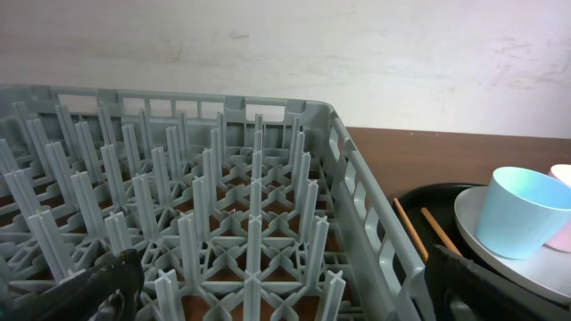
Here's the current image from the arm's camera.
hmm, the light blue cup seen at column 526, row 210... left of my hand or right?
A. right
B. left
A
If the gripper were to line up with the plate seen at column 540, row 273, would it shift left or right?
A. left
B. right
B
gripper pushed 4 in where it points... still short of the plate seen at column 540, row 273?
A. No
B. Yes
B
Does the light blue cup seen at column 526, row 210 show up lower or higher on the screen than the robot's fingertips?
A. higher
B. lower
A
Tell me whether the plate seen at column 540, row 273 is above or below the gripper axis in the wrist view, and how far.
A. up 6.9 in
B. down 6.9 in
B
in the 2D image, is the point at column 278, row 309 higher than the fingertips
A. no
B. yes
A
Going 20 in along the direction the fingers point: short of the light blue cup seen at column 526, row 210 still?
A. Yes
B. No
B
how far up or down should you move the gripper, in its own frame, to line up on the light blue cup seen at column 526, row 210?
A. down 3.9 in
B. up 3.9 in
A
